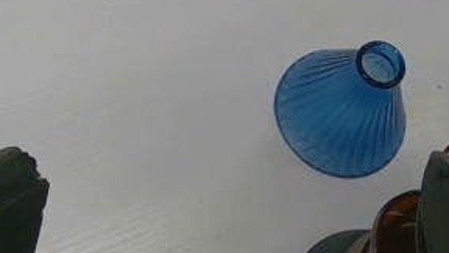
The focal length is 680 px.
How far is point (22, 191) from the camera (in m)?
0.14
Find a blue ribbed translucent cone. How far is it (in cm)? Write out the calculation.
Pixel: (343, 113)
Endpoints: (275, 112), (404, 108)
Size in the image = sqrt((404 - 275)**2 + (112 - 108)**2) = 129 px
Real size ~ 8.5 cm
Depth = focal length * real size / size in the image = 680 * 8.5 / 129 = 44.8 cm
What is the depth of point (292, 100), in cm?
45.3
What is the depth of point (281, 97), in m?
0.46
